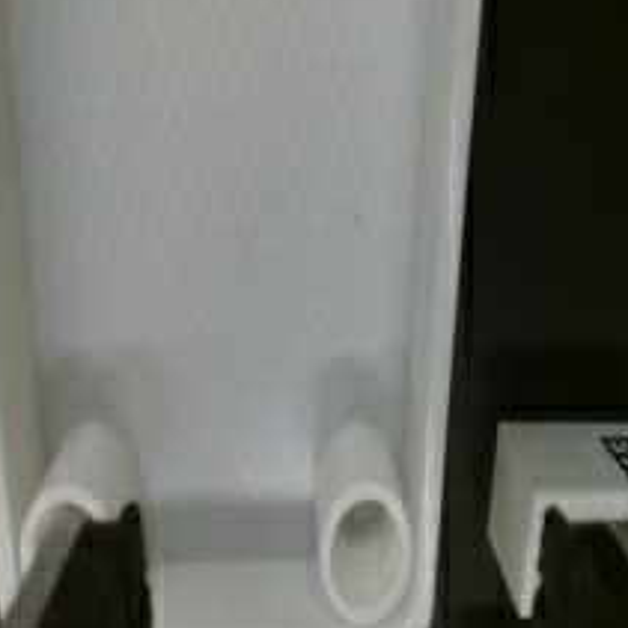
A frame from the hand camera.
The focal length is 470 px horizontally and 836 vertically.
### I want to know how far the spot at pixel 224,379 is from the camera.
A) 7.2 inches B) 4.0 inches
A)

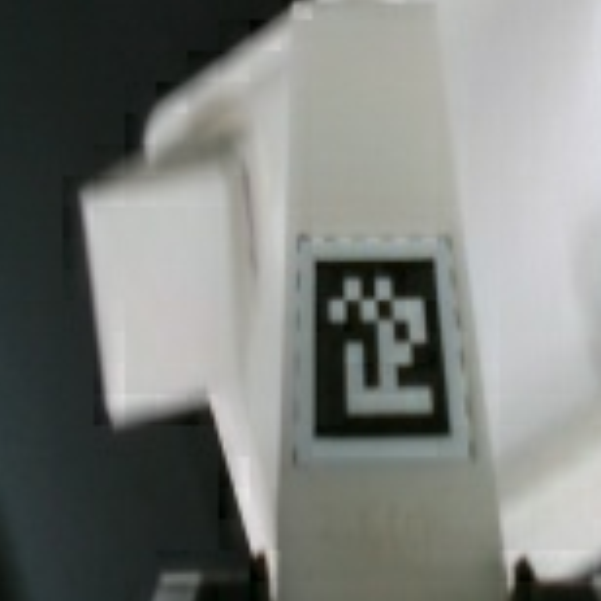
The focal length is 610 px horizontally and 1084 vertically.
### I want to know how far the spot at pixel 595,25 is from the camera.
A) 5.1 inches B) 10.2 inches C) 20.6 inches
B)

